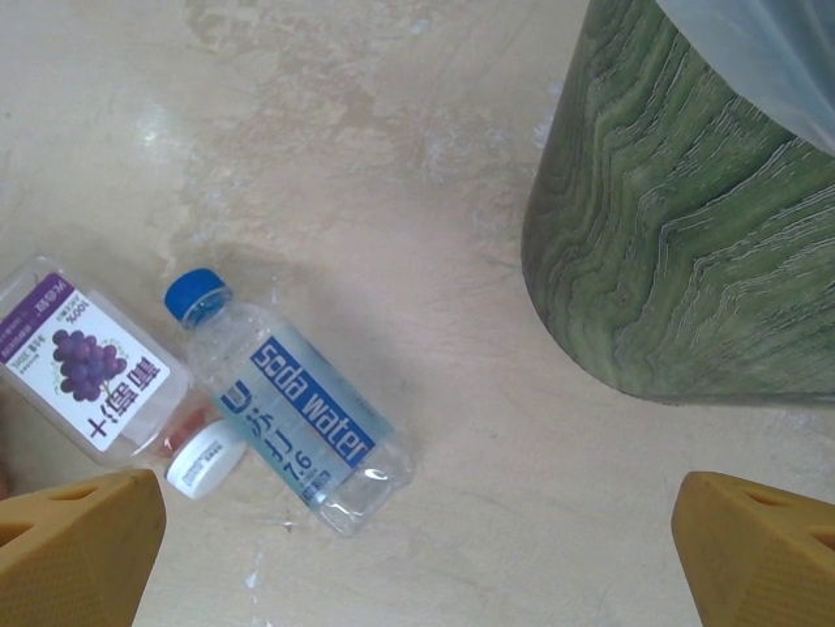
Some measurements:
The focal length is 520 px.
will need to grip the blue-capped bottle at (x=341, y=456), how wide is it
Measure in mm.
52
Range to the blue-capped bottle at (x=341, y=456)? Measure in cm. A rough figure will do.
24
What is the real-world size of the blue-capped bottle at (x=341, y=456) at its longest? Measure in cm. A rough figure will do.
16
